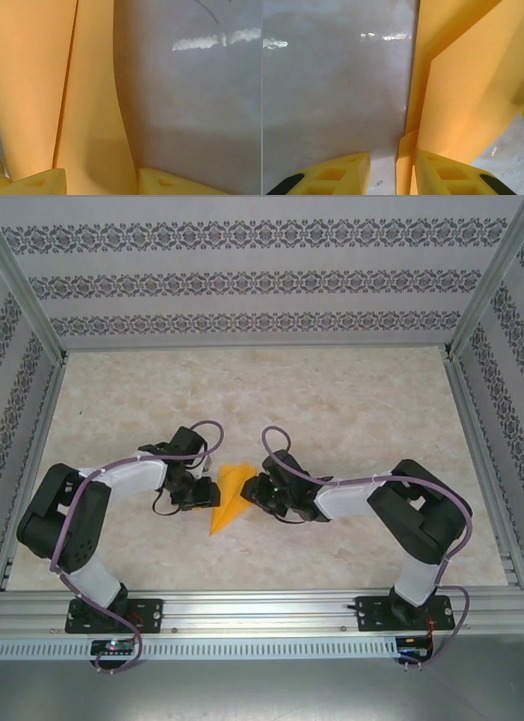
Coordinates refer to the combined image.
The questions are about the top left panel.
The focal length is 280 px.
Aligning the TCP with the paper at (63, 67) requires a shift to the left.
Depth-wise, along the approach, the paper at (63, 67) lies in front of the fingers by 0.8 inches.
